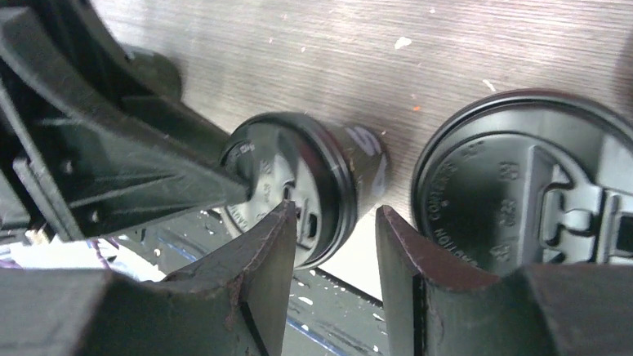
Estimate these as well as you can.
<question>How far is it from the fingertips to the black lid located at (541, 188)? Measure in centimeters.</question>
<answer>around 7.8 cm</answer>
